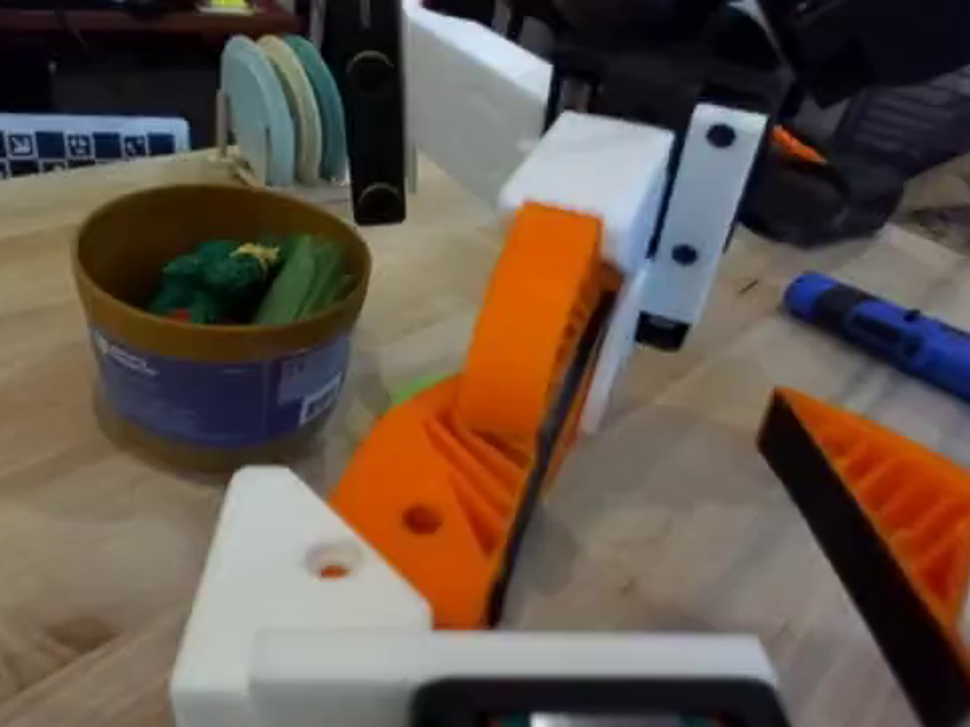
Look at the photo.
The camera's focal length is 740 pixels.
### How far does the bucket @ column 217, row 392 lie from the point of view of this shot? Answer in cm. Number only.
31.2

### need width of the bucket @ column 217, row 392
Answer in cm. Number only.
11.0

